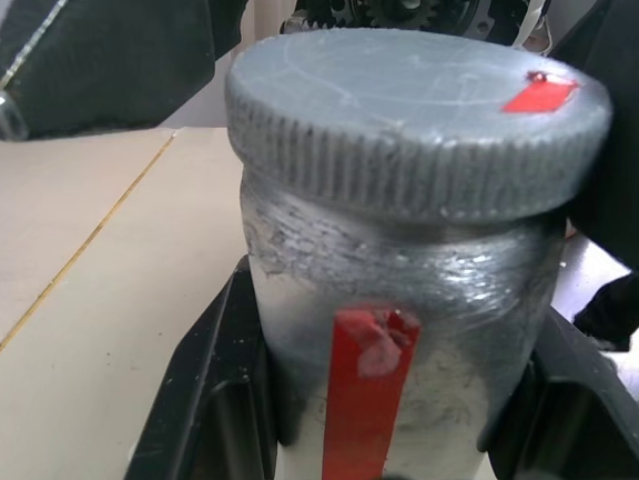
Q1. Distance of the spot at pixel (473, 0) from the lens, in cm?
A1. Approximately 8.9 cm.

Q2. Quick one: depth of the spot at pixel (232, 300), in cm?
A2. I'd estimate 7.1 cm.

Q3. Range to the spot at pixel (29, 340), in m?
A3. 0.293 m, roughly.

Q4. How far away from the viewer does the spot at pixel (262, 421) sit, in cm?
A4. It's 6.3 cm away.

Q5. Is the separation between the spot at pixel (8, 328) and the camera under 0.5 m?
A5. Yes.

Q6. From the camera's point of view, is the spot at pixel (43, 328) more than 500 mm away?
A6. No.

